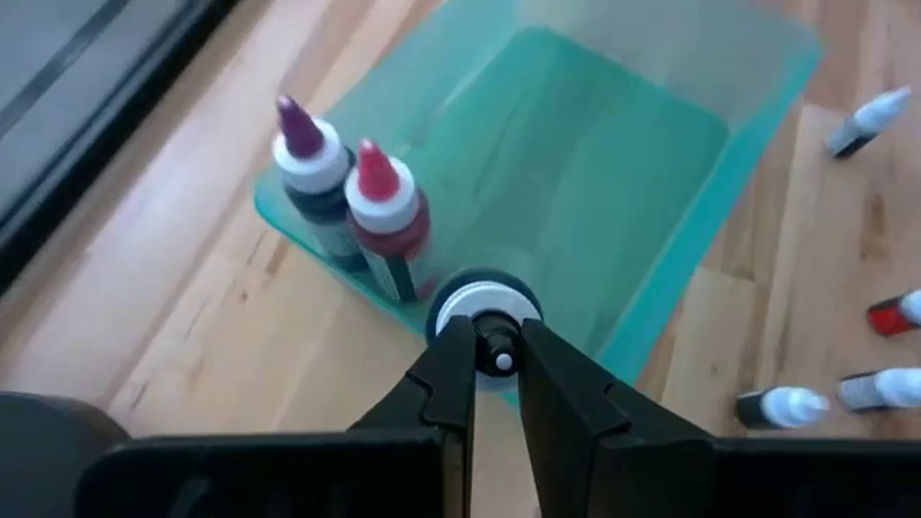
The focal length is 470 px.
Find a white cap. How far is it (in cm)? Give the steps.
Pixel: (795, 405)
Edges: (795, 387), (795, 426)
Size in pixels = 426 − 387 = 39 px
Actual size ≈ 1.7 cm
Distance = focal length × actual size / size in pixels = 470 × 1.7 / 39 = 20.5 cm
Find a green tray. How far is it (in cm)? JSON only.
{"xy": [577, 117], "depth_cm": 31.3}
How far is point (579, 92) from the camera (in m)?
0.321
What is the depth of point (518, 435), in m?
0.237
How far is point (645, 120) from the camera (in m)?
0.312
